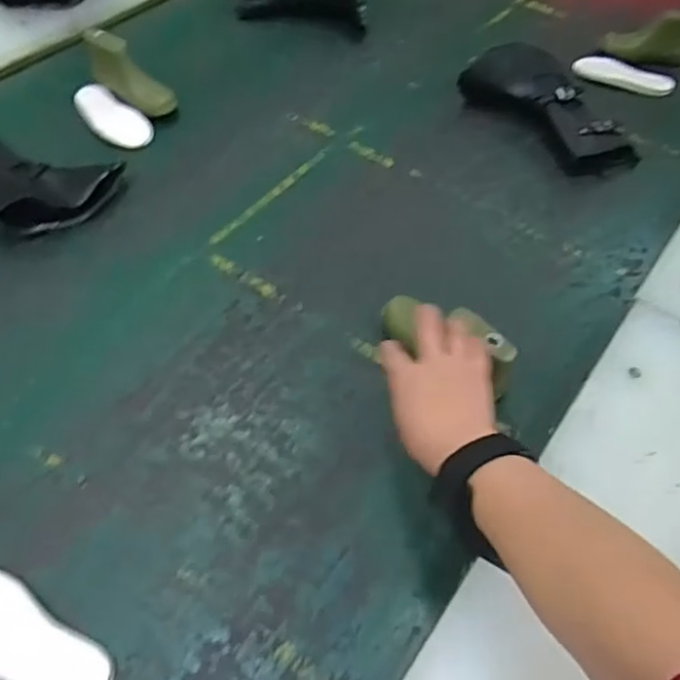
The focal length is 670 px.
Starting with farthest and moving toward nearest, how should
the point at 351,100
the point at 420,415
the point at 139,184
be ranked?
the point at 351,100, the point at 139,184, the point at 420,415

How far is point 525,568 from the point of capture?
1.152ft

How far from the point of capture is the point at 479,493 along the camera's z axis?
0.40m

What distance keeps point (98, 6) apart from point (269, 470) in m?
0.82

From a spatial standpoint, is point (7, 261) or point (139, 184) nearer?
point (7, 261)

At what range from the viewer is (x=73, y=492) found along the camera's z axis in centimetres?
57.2

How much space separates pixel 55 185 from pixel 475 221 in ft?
1.61

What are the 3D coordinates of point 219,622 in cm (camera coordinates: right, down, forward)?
(-9.2, 21.5, 51.2)

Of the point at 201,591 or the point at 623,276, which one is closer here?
the point at 201,591

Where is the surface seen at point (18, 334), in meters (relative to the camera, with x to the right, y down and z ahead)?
(-0.317, -0.005, 0.663)

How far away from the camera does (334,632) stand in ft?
1.67

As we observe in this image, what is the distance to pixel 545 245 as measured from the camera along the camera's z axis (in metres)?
0.80

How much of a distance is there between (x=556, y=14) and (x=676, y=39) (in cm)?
22.7

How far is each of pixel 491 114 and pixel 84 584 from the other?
2.555ft

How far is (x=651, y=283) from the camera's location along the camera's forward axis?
70.8 cm

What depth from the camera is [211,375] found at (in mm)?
651

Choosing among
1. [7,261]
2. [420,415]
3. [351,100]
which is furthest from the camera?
[351,100]

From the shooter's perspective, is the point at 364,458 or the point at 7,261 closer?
the point at 364,458

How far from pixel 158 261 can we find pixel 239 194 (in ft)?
0.47

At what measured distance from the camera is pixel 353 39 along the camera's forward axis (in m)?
1.07

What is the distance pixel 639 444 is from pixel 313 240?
40.4 cm

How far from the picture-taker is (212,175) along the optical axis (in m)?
0.84

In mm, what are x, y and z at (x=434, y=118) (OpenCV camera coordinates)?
(136, -317, 958)
